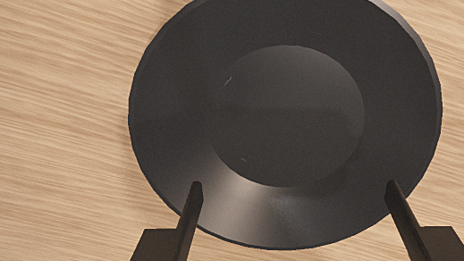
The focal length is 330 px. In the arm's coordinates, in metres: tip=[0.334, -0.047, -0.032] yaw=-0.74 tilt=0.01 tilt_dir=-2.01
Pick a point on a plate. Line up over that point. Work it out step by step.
Plate: at (285, 110)
Where the gripper would land: (289, 138)
Error right in the image ~ -0.003 m
Error up in the image ~ 0.019 m
Image right, in the arm's axes = (cos(yaw), sin(yaw)) = (cos(-0.74), sin(-0.74)) = (0.738, -0.674)
Image up, in the arm's axes = (-sin(yaw), cos(yaw)) = (0.674, 0.738)
Move = error right * image right + error up * image up = -0.003 * (0.738, -0.674) + 0.019 * (0.674, 0.738) = (0.011, 0.016) m
Target = tip + move = (0.334, -0.047) + (0.011, 0.016) = (0.345, -0.031) m
Length of the move = sqrt(0.011**2 + 0.016**2) = 0.019 m
Lined up to begin with (within 0.02 m)? 0.019 < 0.02, so yes
